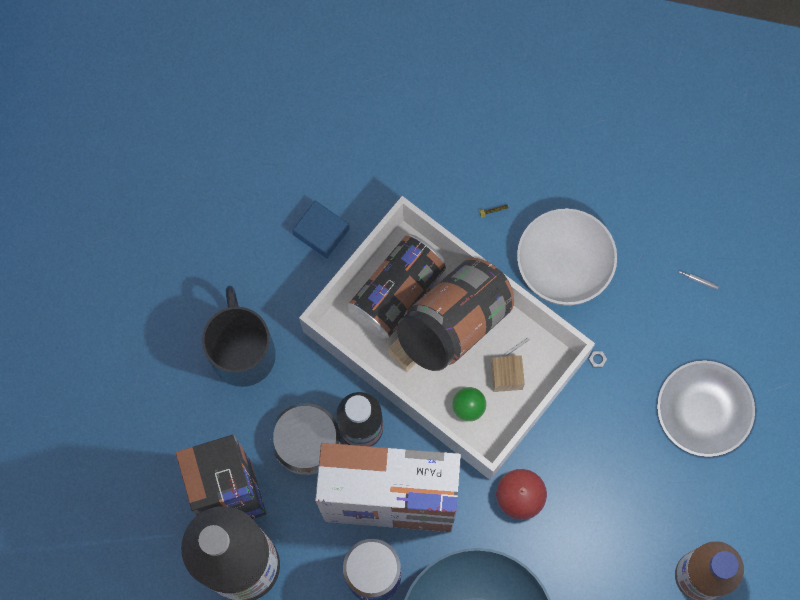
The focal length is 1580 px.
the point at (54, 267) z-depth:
202 cm
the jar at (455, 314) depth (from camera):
186 cm
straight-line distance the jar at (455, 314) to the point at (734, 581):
44 cm
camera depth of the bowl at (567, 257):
202 cm
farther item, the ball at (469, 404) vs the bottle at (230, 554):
the ball
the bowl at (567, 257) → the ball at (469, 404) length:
24 cm
